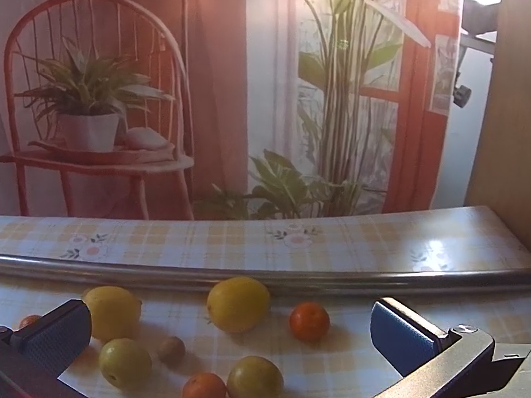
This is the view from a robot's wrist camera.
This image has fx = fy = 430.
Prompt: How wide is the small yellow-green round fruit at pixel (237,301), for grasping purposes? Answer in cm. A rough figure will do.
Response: 6

